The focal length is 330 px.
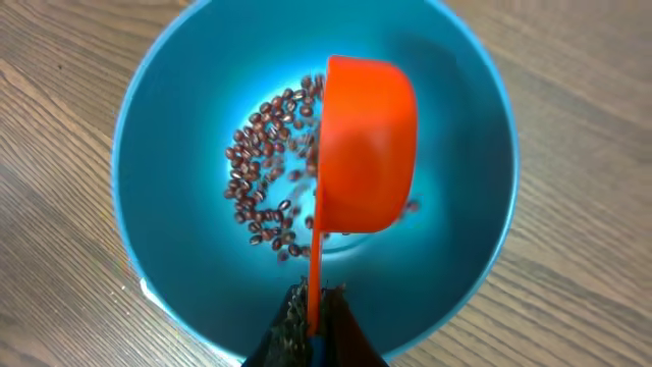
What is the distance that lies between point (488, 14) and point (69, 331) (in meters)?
0.39

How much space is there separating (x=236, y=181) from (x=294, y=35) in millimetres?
87

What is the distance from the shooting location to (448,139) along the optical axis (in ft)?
0.53

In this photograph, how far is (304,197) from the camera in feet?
0.63

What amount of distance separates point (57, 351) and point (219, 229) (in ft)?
0.64

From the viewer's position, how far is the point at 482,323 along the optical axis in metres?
0.21

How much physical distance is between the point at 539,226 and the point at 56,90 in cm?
37.9

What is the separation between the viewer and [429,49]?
0.14 m

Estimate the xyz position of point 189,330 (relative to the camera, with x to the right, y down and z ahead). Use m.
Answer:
(-0.054, 0.060, 0.133)

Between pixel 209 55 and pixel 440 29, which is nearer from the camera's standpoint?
pixel 440 29

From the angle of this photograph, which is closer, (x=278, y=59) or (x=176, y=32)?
(x=176, y=32)

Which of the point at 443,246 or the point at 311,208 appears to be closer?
the point at 443,246

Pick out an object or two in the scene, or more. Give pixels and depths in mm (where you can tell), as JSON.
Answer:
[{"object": "beans", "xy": [259, 194], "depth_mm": 194}, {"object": "scoop", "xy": [368, 143]}]

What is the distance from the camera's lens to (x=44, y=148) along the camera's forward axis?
0.886 ft

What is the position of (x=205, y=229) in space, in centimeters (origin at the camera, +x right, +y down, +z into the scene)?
(-6.4, 2.6, 18.0)

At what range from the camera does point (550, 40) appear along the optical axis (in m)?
0.21

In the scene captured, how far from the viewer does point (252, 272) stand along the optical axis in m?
0.18

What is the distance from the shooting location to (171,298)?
14.0 centimetres
